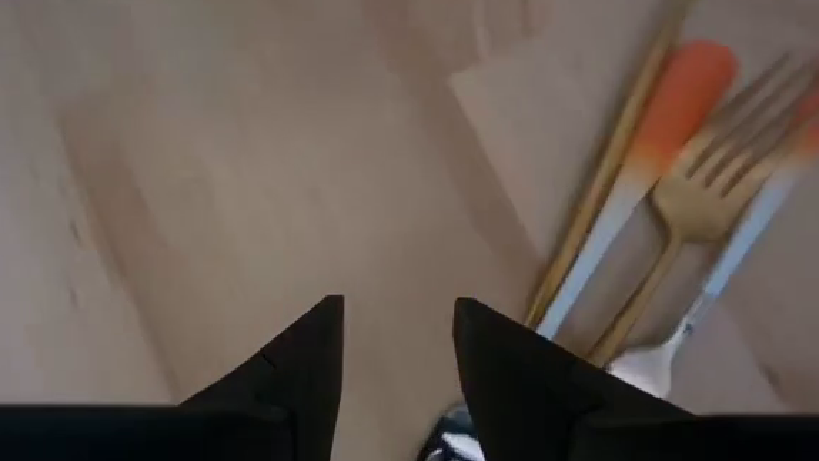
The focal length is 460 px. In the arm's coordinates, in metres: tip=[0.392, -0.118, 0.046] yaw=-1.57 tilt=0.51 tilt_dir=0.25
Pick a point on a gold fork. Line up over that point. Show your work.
Gold fork: pixel (728, 159)
Going straight down, the gripper lands at: (415, 319)
Error right in the image ≈ 0.105 m
Error up in the image ≈ 0.052 m
Image right, in the arm's axes = (cos(yaw), sin(yaw)) = (cos(-1.57), sin(-1.57)) = (0.001, -1.000)
Image up, in the arm's axes = (-sin(yaw), cos(yaw)) = (1.000, 0.001)
Move = error right · image right + error up · image up = 0.105 · (0.001, -1.000) + 0.052 · (1.000, 0.001) = (0.052, -0.105) m
Goal = tip + move = (0.392, -0.118) + (0.052, -0.105) = (0.444, -0.223) m
Distance to move = √(0.052² + (-0.105)²) = 0.117 m
Already lined up (within 0.02 m)? 0.117 ≥ 0.02, so no
